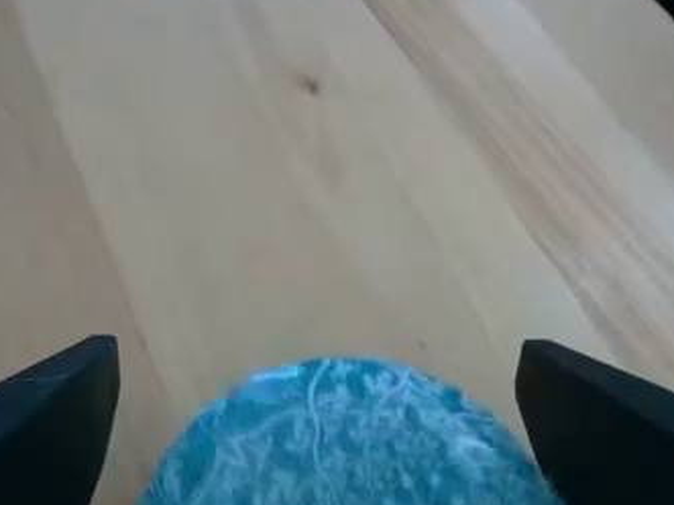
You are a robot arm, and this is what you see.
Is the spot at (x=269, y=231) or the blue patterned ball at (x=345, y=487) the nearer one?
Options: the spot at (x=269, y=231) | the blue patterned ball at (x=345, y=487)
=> the blue patterned ball at (x=345, y=487)
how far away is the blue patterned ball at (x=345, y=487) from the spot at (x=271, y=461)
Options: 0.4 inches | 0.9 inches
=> 0.4 inches
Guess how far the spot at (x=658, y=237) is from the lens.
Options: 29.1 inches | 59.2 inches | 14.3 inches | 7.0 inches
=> 7.0 inches
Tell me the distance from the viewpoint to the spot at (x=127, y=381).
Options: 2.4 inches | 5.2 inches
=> 5.2 inches
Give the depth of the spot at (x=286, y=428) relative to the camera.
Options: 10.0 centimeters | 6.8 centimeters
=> 10.0 centimeters
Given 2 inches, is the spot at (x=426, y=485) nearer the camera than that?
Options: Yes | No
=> No
